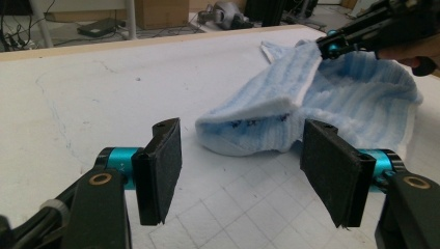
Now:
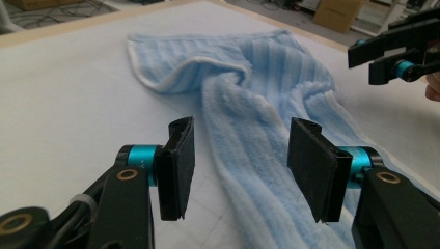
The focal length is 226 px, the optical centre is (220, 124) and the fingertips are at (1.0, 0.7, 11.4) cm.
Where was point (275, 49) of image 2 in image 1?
[370, 58]
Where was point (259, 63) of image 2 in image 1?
[355, 69]
